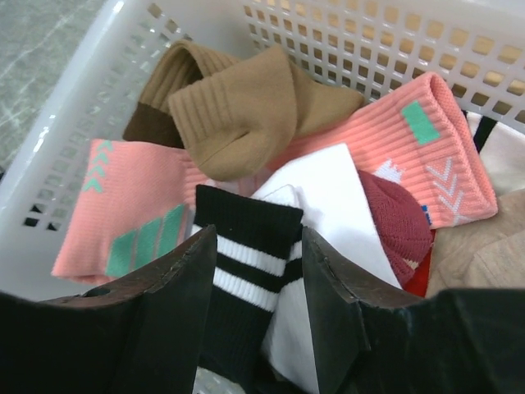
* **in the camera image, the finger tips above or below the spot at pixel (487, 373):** above
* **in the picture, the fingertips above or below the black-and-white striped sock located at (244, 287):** above
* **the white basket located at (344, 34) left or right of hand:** right
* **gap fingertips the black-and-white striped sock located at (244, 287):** 4.0 cm
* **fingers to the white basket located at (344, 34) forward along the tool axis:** 9.7 cm
